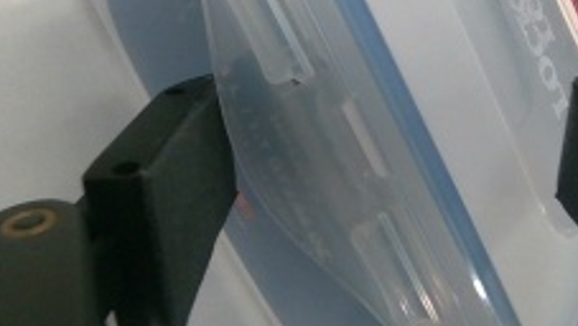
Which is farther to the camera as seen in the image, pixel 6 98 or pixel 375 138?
pixel 6 98

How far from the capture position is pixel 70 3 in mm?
121

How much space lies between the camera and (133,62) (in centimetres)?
12.6

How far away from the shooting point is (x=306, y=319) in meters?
0.130

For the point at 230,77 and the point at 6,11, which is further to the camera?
the point at 6,11

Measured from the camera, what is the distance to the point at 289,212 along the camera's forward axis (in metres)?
0.100

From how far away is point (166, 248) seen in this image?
7.4 centimetres

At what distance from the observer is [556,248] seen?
98mm

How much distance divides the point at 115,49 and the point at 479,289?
0.091 meters

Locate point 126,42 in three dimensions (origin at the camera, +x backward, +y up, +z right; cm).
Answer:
(-12.4, 2.7, -3.5)

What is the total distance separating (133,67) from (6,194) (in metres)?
0.038

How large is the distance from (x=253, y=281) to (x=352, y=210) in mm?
56

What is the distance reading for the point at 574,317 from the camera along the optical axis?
3.93 inches

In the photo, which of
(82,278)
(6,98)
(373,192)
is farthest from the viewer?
(6,98)

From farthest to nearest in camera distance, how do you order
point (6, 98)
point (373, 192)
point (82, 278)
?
point (6, 98) → point (373, 192) → point (82, 278)

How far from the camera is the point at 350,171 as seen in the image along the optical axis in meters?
0.083

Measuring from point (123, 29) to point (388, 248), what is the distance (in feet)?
0.250

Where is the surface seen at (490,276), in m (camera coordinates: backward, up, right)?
(-0.082, -0.017, 0.031)

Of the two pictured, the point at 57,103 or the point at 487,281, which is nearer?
the point at 487,281

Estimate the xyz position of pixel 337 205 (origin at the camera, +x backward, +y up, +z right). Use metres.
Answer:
(-0.088, -0.007, 0.008)

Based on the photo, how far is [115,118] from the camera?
0.399ft

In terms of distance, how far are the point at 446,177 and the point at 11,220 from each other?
0.057 meters

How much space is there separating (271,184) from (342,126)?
0.069 ft
